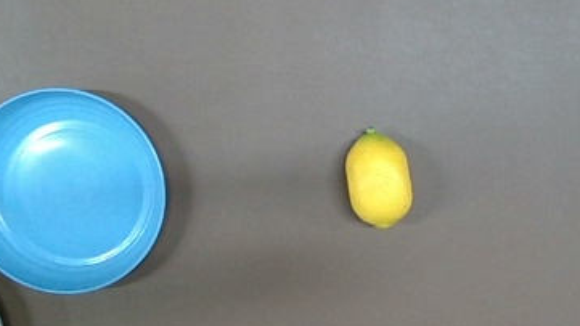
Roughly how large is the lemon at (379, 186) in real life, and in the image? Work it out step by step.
Real size ≈ 9.3 cm
Opposite edges: (372, 128), (385, 227)
Size in pixels = √((385 − 372)² + (227 − 128)²) = 100 px
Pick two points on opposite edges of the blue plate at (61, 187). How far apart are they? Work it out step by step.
Real size ≈ 19.6 cm
Opposite edges: (61, 89), (61, 293)
Size in pixels = 293 − 89 = 204 px
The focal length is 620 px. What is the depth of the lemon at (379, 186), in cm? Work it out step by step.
Depth = focal length × real size / size in pixels = 620 × 9.3 / 100 = 57.7 cm
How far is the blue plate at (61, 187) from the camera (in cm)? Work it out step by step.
Depth = focal length × real size / size in pixels = 620 × 19.6 / 204 = 59.6 cm
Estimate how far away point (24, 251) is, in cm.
60.6
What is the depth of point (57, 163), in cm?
60.4
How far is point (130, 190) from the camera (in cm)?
60.7
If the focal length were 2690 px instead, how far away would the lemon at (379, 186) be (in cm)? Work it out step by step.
Depth = focal length × real size / size in pixels = 2690 × 9.3 / 100 = 250.2 cm
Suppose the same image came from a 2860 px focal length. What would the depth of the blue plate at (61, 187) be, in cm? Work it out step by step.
Depth = focal length × real size / size in pixels = 2860 × 19.6 / 204 = 274.8 cm
